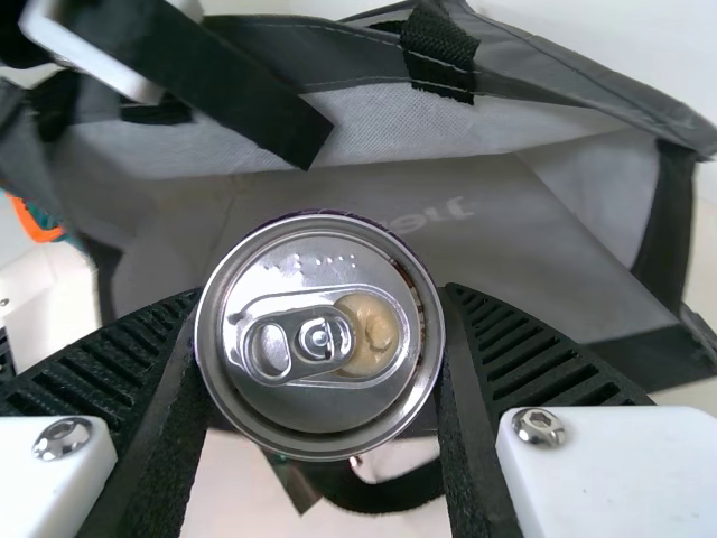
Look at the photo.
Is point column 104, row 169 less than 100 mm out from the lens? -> No
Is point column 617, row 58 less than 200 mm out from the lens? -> No
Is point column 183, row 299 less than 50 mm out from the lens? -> No
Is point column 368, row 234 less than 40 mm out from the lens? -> No
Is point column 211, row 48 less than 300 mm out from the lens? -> Yes
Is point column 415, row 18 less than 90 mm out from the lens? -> No
